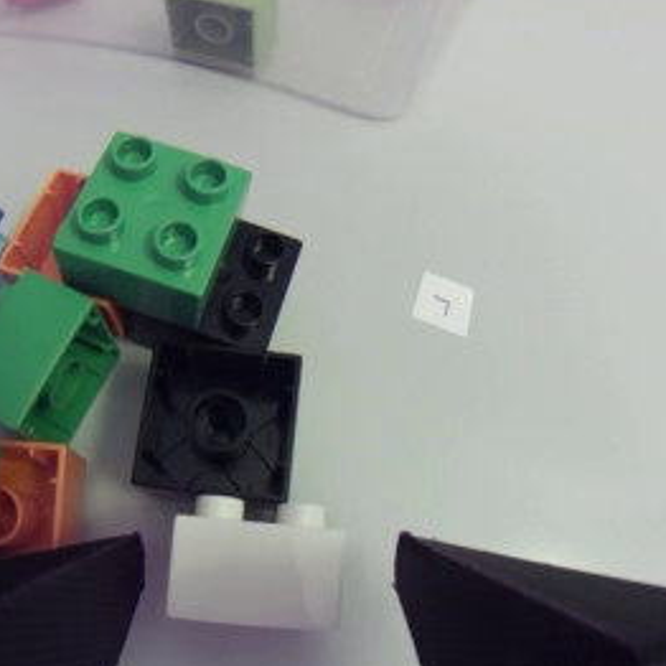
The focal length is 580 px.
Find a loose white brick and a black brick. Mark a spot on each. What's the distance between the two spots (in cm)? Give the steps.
Loose white brick: pixel (255, 573), depth ≈ 10.1 cm
Black brick: pixel (217, 428), depth ≈ 12.1 cm
Difference in the image plane ≈ 2.7 cm
Depth difference = 12.1 − 10.1 = 2.0 cm
Total distance = √(difference in the image plane² + depth difference²) = √(2.7² + 2.0²) = 3.4 cm
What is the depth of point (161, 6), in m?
0.146
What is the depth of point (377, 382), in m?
0.145
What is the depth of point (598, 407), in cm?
14.8
